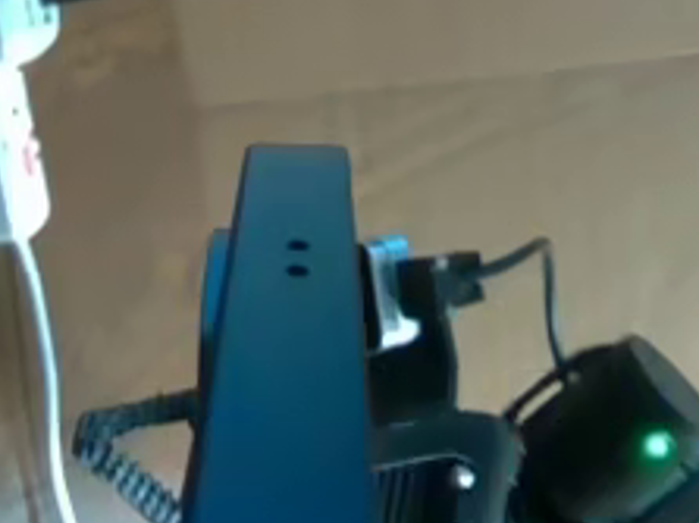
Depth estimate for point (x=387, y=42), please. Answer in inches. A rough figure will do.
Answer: Point (x=387, y=42) sits about 36 inches away.
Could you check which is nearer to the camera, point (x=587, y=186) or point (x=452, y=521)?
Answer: Looks like point (x=452, y=521).
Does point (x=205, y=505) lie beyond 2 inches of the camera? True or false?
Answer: true
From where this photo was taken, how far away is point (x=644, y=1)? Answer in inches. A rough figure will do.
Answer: Around 34 inches.
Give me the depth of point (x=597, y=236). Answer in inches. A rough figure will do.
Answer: 37 inches, roughly.
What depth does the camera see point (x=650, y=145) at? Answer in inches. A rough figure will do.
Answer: The depth is 35 inches.
